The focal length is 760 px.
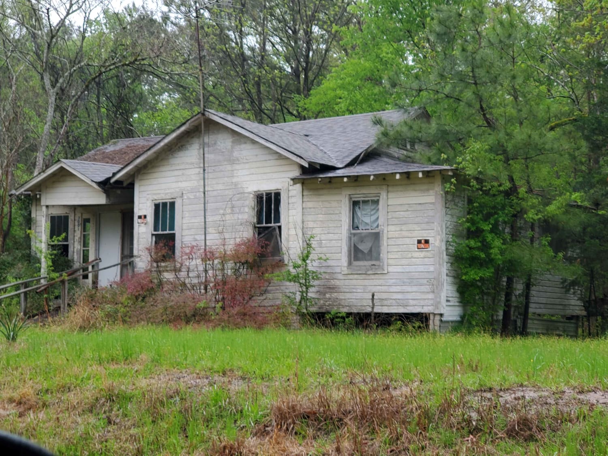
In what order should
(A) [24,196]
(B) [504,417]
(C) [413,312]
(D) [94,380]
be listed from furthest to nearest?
1. (A) [24,196]
2. (C) [413,312]
3. (D) [94,380]
4. (B) [504,417]

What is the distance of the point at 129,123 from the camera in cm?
3506

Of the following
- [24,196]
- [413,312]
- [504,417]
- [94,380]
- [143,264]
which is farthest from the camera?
[24,196]

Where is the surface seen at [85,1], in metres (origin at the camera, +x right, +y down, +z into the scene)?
(-7.65, -7.93, 26.55)

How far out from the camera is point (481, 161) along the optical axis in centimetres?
1619

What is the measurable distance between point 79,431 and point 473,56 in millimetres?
12670

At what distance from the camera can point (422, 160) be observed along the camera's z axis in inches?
699

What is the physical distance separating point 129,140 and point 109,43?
515cm

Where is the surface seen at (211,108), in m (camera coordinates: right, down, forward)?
(-4.40, -5.71, 36.16)

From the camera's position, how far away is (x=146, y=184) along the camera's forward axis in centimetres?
1981

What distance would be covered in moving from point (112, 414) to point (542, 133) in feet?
38.6

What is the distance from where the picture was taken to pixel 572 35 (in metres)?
24.1

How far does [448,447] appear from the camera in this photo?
22.2 feet

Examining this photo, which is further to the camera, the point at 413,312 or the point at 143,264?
the point at 143,264

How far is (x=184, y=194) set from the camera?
19.2 metres

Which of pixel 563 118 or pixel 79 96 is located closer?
pixel 563 118

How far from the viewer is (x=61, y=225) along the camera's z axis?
22875 millimetres

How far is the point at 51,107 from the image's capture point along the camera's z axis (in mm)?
27266

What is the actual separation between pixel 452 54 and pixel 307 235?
5466mm

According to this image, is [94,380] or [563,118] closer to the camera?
[94,380]

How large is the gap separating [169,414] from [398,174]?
937 centimetres

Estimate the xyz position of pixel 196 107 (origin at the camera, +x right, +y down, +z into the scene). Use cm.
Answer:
(-523, -587, 3678)

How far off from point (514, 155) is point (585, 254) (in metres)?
3.74
